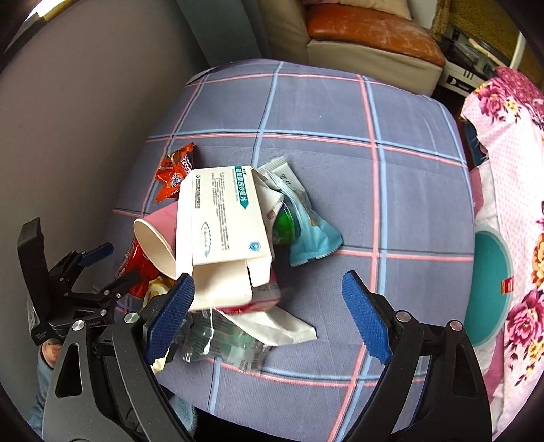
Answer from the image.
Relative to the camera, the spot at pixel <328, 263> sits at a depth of twenty-two centimetres.
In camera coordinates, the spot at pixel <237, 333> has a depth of nineteen centimetres.
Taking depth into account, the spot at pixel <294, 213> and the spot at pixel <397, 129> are twenty-three centimetres apart.
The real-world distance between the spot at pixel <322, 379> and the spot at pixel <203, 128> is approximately forty centimetres.
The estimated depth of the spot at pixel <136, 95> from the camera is forty centimetres.
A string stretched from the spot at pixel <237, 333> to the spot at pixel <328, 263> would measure thirteen centimetres.
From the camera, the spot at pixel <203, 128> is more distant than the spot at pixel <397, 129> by six centimetres.
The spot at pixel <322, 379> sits eighteen centimetres from the camera.
